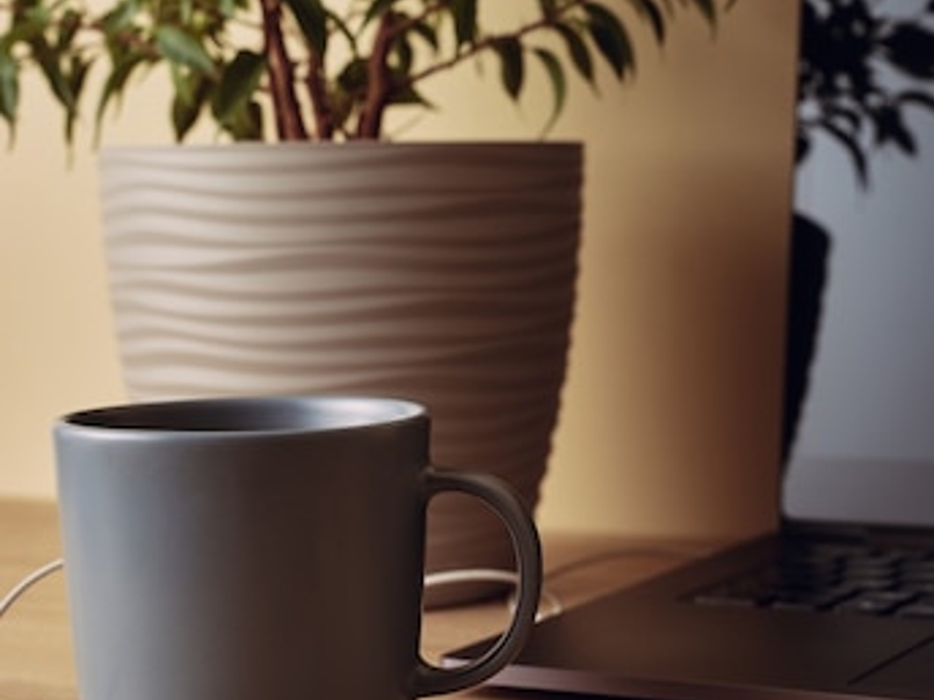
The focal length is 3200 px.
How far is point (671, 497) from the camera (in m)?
1.141
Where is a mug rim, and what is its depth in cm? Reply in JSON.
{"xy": [251, 408], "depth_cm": 77.4}
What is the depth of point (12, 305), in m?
1.274
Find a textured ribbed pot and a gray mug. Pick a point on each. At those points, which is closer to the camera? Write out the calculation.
Textured ribbed pot: at (357, 288), depth ≈ 91.9 cm
Gray mug: at (262, 598), depth ≈ 71.1 cm
Comparison: 71.1 < 91.9
Closer to the camera: gray mug
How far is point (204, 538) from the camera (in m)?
0.708
